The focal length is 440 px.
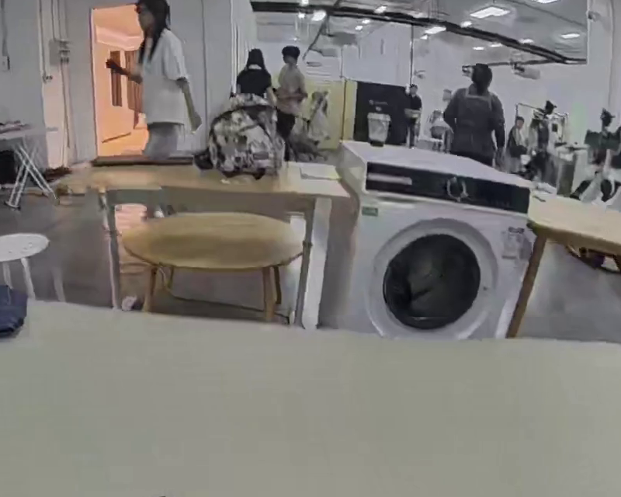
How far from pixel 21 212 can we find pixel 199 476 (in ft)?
12.92

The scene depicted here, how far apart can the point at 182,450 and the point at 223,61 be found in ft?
19.56

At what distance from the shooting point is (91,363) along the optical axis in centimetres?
65.6

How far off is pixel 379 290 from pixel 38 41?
5477 millimetres

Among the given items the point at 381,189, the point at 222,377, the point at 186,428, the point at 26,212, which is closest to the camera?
the point at 186,428

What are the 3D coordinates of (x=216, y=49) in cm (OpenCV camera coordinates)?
(-109.2, -273.4, 563.0)

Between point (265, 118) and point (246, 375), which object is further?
point (265, 118)

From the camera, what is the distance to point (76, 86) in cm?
543.4

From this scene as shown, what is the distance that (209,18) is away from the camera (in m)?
5.48

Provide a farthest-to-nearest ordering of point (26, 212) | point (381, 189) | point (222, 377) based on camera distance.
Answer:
point (26, 212) > point (381, 189) > point (222, 377)

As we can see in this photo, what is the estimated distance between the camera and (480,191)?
1.37 metres

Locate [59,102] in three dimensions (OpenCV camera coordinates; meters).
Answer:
(-3.264, -2.148, 5.227)

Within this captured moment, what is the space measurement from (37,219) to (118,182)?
260.6 centimetres

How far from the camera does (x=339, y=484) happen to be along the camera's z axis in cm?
51.7

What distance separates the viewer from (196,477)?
18.96 inches

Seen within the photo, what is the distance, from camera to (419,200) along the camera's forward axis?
1.36 meters

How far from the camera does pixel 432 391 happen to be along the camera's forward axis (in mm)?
750

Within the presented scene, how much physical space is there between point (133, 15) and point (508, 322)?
6111mm

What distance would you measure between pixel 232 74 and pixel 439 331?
17.045ft

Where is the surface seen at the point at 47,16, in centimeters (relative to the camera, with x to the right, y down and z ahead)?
(-313.9, -326.1, 468.3)

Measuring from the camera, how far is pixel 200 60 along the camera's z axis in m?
5.64

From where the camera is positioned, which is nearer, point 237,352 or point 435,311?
point 237,352

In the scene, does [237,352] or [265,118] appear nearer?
[237,352]
